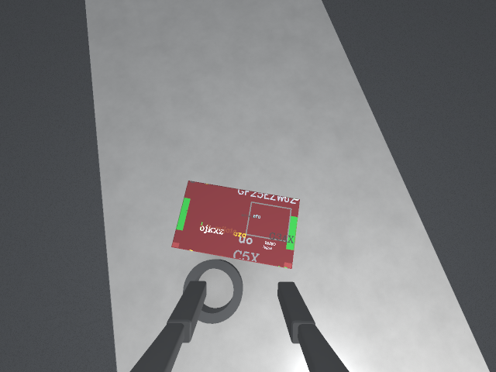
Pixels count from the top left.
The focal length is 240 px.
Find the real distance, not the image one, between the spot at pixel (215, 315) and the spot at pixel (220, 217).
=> about 251 mm
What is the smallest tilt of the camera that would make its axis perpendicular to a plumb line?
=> about 74 deg
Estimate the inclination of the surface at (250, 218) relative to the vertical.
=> about 90 deg
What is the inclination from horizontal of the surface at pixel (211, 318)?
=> about 0 deg
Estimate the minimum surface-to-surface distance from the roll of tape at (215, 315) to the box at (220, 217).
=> about 10 mm
